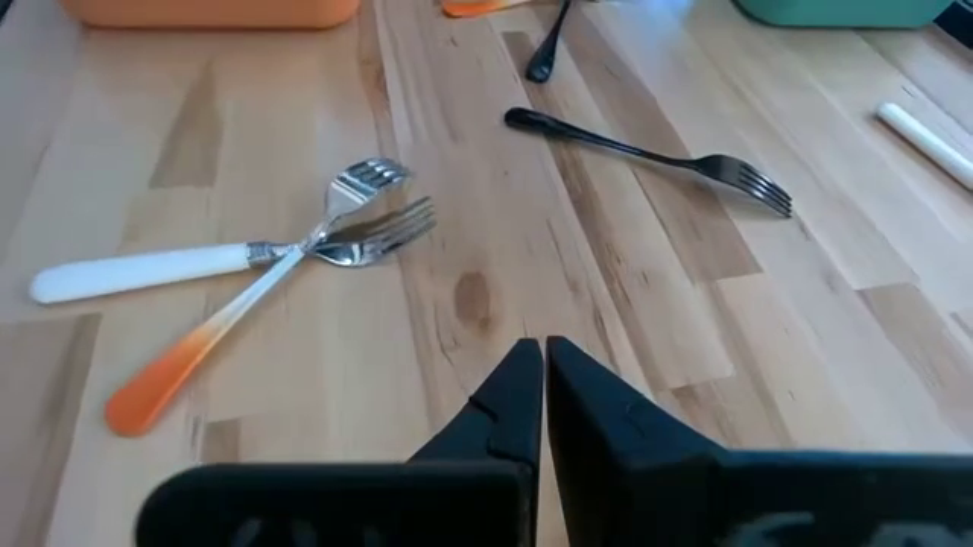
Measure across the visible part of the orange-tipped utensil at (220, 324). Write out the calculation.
Actual size ~ 16.7 cm
Endpoints: (113, 430), (388, 160)
Size in pixels = sqrt((388 - 113)**2 + (430 - 160)**2) = 385 px
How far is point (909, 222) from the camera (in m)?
0.291
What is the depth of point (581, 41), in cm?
36.5
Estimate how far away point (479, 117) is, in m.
0.303
